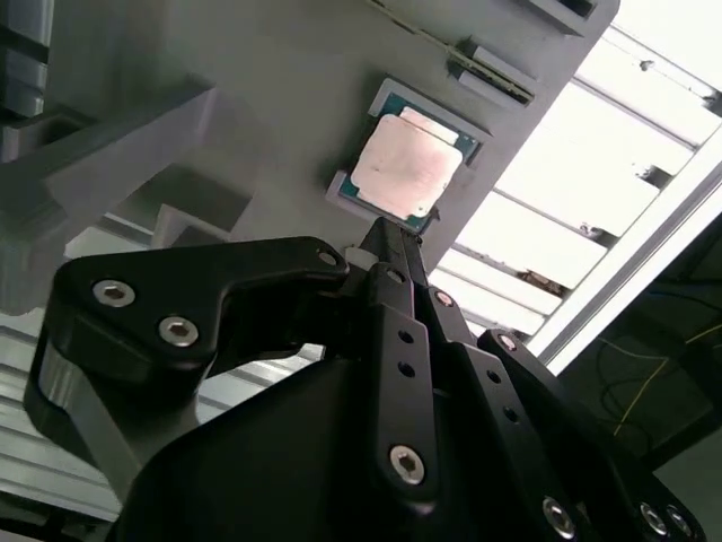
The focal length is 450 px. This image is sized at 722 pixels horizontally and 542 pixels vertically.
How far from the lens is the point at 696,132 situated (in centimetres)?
21.6

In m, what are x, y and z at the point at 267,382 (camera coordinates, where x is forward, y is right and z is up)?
(0.323, -0.066, -0.083)

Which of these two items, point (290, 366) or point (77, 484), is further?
point (77, 484)

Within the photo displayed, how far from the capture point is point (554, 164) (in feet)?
0.745

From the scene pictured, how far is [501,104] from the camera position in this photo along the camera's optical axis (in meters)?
0.185

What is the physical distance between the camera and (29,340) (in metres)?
0.310

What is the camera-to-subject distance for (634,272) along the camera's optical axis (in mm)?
256

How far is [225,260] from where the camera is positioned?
9.6 centimetres

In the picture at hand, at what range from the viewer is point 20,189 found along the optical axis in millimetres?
102

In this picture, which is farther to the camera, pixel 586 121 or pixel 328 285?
pixel 586 121

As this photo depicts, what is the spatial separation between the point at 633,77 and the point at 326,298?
190 millimetres

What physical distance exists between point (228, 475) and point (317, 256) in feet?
0.209

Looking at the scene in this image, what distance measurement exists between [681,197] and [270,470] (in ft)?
0.841

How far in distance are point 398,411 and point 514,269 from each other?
0.209 m

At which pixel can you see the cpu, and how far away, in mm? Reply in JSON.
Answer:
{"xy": [406, 168], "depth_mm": 210}

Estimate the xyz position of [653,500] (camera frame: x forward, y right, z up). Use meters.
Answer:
(0.083, 0.056, -0.044)

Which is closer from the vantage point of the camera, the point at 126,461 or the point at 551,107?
the point at 126,461

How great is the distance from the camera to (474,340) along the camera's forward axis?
0.119 m
